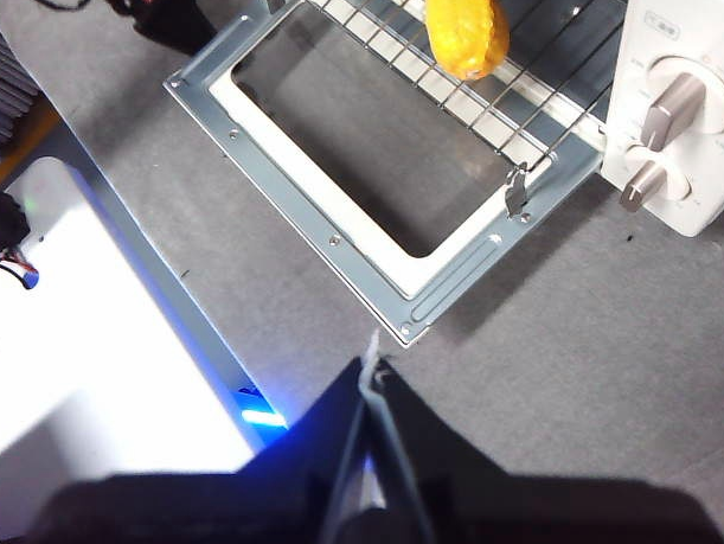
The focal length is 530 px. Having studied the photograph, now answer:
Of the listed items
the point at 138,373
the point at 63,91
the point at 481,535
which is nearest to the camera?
the point at 481,535

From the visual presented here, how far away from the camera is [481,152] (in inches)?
15.11

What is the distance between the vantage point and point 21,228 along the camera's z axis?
49.4 centimetres

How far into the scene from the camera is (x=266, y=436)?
389 mm

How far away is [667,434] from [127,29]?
56.6cm

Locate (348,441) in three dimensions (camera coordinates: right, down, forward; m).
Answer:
(-0.002, 0.029, 0.090)

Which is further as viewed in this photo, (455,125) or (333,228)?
(455,125)

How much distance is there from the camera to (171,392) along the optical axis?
41.8 cm

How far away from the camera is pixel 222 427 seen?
0.398m

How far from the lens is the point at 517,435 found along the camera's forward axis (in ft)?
1.100

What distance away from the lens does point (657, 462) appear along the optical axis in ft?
1.011

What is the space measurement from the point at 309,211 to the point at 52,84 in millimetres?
352

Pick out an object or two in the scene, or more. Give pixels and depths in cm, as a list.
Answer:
- open door (338, 240): 35.8 cm
- corn (466, 26): 28.3 cm
- table (621, 377): 32.4 cm

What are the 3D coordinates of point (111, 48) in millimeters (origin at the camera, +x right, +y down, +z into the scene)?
(-243, -218, 525)

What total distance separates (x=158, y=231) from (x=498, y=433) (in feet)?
1.036

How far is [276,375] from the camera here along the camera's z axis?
39.5cm

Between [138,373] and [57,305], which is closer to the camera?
[138,373]

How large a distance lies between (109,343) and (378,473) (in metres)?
0.399
